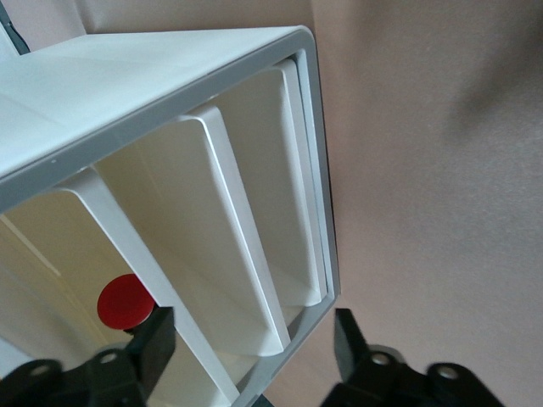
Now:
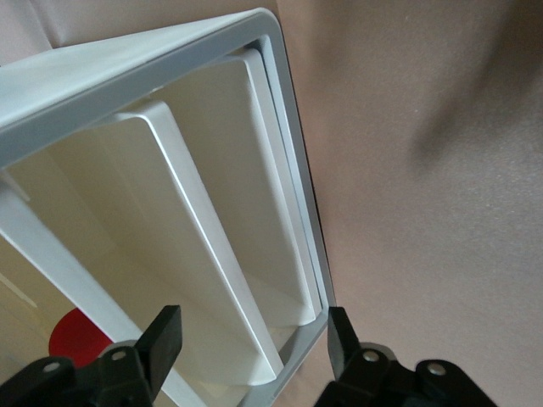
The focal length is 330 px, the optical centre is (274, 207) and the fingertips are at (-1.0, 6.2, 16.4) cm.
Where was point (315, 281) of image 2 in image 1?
[323, 268]
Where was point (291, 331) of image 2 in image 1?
[298, 311]
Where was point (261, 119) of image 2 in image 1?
[290, 119]
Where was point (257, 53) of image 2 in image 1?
[293, 63]
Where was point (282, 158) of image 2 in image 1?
[304, 153]
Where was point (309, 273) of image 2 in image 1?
[319, 260]
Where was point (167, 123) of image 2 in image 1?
[218, 125]
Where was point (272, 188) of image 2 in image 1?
[294, 181]
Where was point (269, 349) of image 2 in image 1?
[279, 325]
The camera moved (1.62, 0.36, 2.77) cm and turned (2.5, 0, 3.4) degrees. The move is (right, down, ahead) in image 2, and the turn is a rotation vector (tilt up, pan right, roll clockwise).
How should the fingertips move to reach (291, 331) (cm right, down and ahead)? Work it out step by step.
Same point in image 1: (298, 311)
Lens distortion: small
With the camera's turn undone = (298, 311) rotated by (-2.5, 0, -3.4) degrees = (305, 325)
Shift in x = 305 − 291 = 14 px
Pixels from centre = 305 − 274 = 31 px
Depth = (focal length × move right − pixels from centre × move ahead) / shift = (330 × 1.62 − 31 × 2.77) / 14 = (534.6 − 85.87) / 14 = 448.73 / 14 = 32.1 cm
Right of the camera = (x − centre x) × depth / focal length = (291 − 274) × 32.1 / 330 = 1.7 cm
Down from the camera = (y − centre y) × depth / focal length = (331 − 207) × 32.1 / 330 = 12.1 cm
Offset = (right, down, depth) − fingertips = (1.7, 12.1, 32.1) − (-1.0, 6.2, 16.4) = (2.7, 5.9, 15.7) cm
Between the fingers? no
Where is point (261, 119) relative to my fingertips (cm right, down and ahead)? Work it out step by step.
Same point in image 1: (290, 119)
Lens distortion: small
With the camera's turn undone = (290, 119) rotated by (-2.5, 0, -3.4) degrees = (285, 133)
Shift in x = 285 − 261 = 24 px
Pixels from centre = 285 − 274 = 11 px
Depth = (focal length × move right − pixels from centre × move ahead) / shift = (330 × 1.62 − 11 × 2.77) / 24 = (534.6 − 30.47) / 24 = 504.13 / 24 = 21.0 cm
Right of the camera = (x − centre x) × depth / focal length = (261 − 274) × 21.0 / 330 = -0.8 cm
Down from the camera = (y − centre y) × depth / focal length = (119 − 207) × 21.0 / 330 = -5.6 cm
Offset = (right, down, depth) − fingertips = (-0.8, -5.6, 21.0) − (-1.0, 6.2, 16.4) = (0.2, -11.8, 4.6) cm
Between the fingers? no
